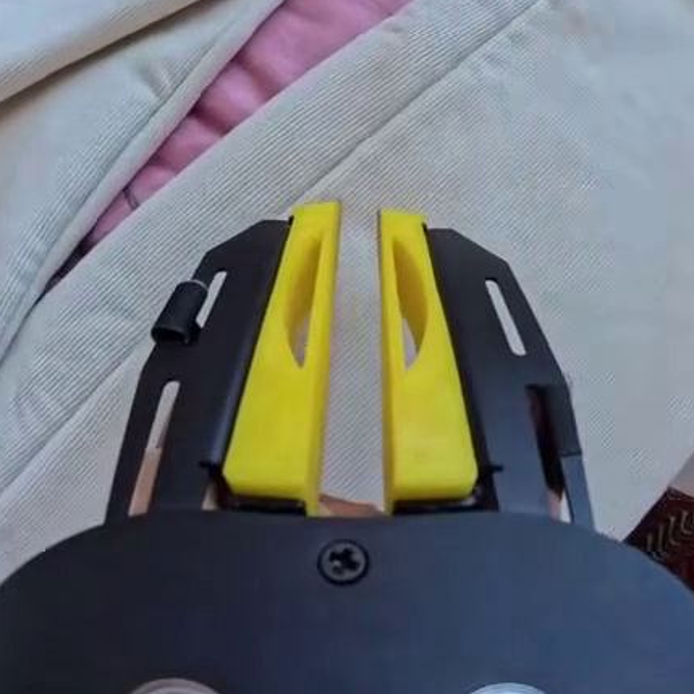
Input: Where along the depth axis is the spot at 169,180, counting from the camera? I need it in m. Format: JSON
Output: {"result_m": 0.255}
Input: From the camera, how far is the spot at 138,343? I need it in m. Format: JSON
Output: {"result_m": 0.230}
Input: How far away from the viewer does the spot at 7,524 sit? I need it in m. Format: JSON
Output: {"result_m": 0.224}
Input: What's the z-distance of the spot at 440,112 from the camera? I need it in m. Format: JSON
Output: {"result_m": 0.239}
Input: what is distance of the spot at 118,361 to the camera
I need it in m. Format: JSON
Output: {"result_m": 0.229}
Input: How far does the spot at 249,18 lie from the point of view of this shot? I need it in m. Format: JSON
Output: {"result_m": 0.236}
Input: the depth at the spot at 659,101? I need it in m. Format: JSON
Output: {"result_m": 0.244}
